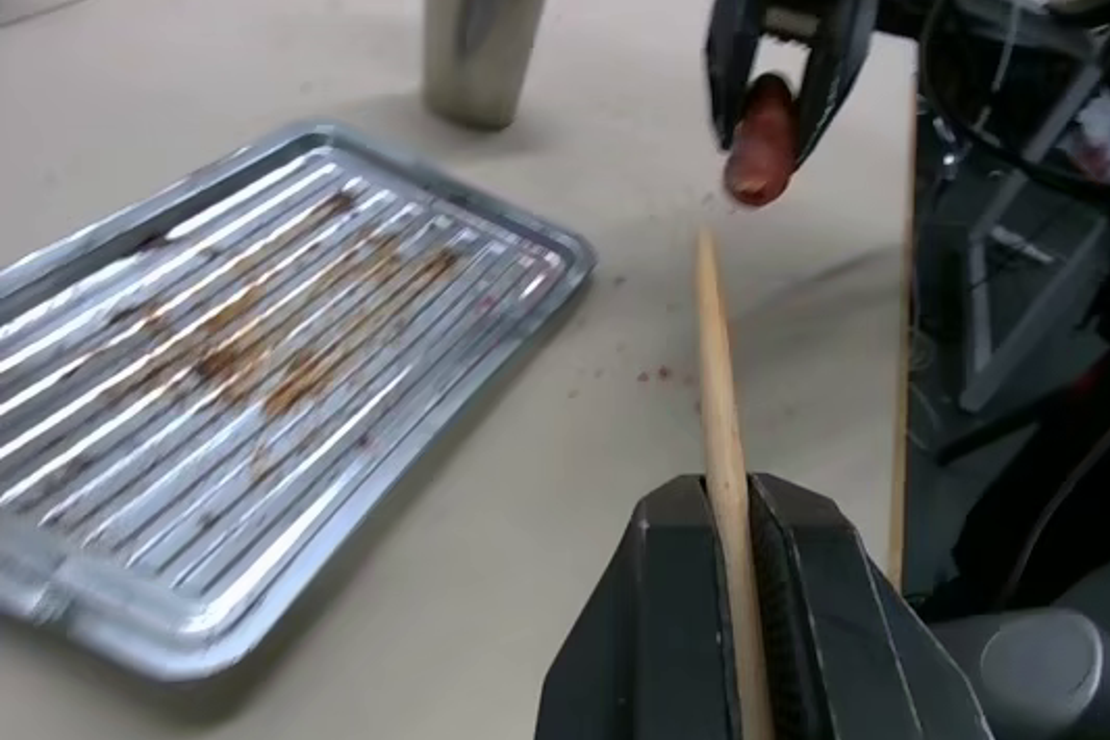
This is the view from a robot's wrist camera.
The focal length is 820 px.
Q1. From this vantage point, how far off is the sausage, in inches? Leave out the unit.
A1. 8.8

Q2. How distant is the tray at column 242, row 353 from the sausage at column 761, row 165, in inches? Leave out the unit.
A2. 6.6

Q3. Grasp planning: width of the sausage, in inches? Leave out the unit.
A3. 0.7

